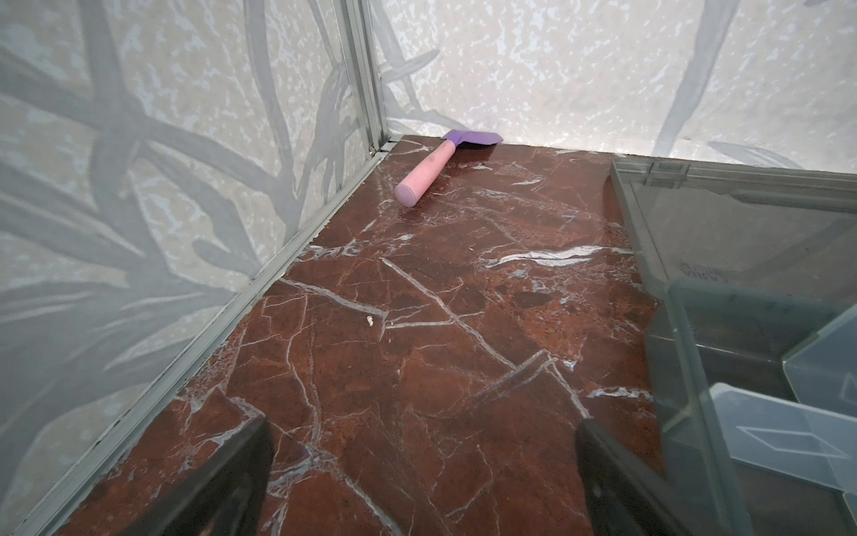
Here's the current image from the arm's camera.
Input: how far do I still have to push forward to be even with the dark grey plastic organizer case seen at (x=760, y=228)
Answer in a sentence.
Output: In the gripper's forward direction, the gap from the tips to the dark grey plastic organizer case seen at (x=760, y=228) measures 17.6 centimetres.
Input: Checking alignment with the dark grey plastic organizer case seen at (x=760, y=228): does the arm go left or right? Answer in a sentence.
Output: The dark grey plastic organizer case seen at (x=760, y=228) lies to the gripper's right.
